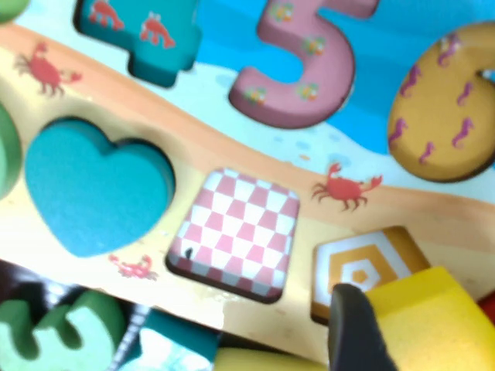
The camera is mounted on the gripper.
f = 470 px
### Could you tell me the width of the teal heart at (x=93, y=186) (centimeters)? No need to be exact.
I'd say 3 cm.

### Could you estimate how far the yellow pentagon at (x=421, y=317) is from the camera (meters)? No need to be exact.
Maybe 0.10 m.

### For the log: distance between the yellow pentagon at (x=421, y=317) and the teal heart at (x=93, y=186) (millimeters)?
Roughly 74 mm.

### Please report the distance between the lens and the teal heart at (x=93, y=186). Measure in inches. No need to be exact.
The depth is 4 in.

